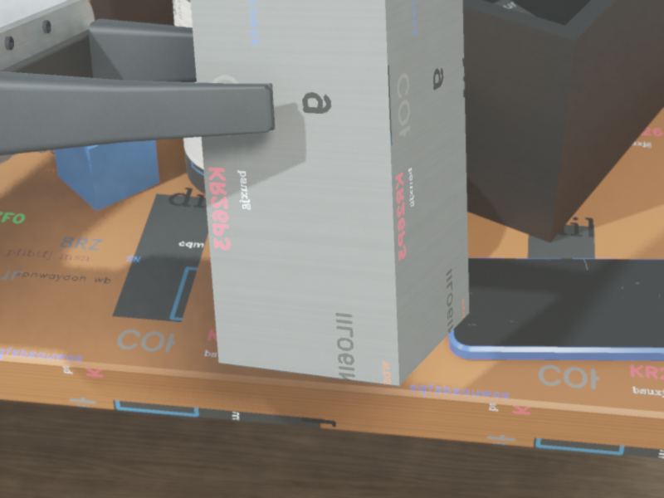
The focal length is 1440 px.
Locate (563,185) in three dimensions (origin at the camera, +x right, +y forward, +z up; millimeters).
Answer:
(117, 726, 32)

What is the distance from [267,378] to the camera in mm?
663

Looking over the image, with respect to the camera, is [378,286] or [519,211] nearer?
[378,286]

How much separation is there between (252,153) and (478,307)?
0.772ft

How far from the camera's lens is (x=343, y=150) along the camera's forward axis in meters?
0.468

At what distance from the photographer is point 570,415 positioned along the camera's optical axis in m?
0.652

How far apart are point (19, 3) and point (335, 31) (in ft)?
0.527

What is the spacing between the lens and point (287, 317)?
1.628 feet

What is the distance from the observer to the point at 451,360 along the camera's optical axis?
26.45 inches

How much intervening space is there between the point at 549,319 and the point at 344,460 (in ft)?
2.717

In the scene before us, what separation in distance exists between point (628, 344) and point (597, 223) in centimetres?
10.2

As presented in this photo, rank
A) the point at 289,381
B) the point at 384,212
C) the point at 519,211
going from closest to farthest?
the point at 384,212
the point at 289,381
the point at 519,211

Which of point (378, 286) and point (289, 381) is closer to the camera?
point (378, 286)

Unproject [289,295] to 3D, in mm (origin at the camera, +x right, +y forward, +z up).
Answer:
(-15, 493, -16)

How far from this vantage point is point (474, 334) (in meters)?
0.674

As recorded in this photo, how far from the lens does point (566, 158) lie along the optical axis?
2.341ft

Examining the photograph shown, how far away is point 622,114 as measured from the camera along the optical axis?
2.526 feet

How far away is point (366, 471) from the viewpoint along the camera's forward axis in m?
1.471

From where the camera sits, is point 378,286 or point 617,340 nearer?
point 378,286

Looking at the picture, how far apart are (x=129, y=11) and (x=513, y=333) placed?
0.303 m

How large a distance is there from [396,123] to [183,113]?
0.068 meters

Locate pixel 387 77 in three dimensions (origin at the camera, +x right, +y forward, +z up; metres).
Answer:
(0.017, 0.454, 0.054)

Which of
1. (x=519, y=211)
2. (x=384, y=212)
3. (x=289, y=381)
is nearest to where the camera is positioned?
(x=384, y=212)
